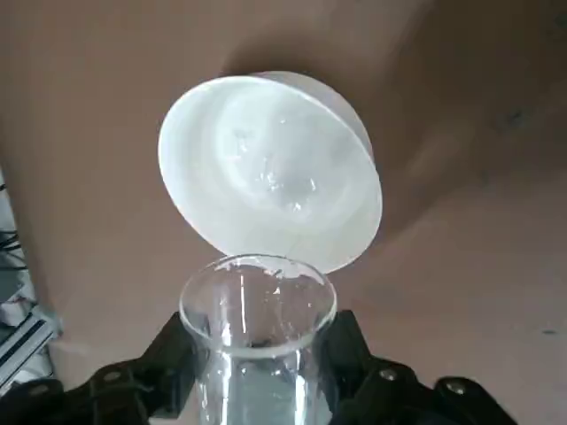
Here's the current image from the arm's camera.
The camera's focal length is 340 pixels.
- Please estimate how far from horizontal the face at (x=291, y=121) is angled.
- 1°
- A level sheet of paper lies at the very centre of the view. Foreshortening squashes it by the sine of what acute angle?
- 46°
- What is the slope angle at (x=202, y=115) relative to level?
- 70°
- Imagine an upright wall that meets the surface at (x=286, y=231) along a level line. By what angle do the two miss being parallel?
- 34°
